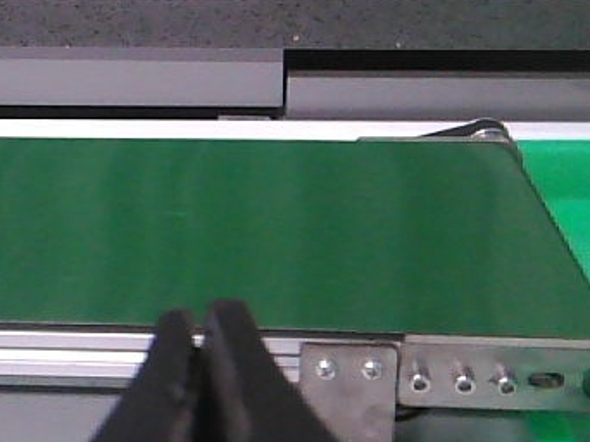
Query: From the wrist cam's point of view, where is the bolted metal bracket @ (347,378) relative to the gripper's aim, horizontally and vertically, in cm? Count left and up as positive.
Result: [-4.9, -11.0]
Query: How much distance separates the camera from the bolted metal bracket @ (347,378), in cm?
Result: 29.5
